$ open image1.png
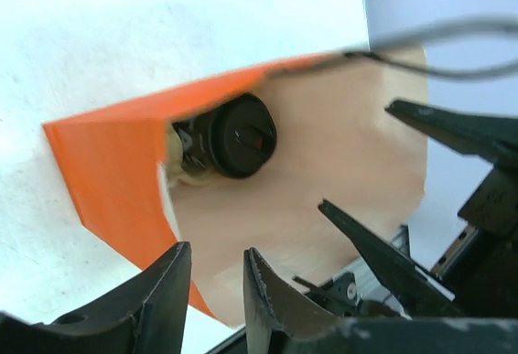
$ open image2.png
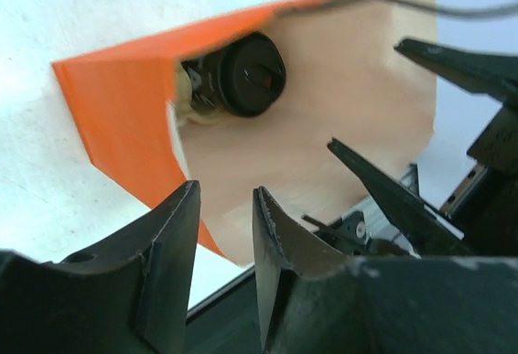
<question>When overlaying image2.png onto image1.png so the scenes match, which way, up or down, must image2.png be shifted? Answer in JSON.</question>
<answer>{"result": "down"}</answer>
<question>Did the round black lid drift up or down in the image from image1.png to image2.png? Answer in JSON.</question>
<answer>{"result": "up"}</answer>
